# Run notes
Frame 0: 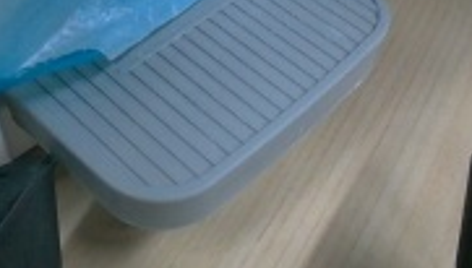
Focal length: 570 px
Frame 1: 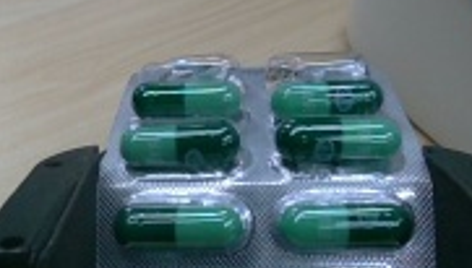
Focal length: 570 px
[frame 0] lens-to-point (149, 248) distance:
12 cm
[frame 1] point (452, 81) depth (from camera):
24 cm
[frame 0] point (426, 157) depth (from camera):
14 cm
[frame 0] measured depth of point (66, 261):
11 cm
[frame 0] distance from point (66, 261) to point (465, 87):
11 cm
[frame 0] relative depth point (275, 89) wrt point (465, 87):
-3 cm
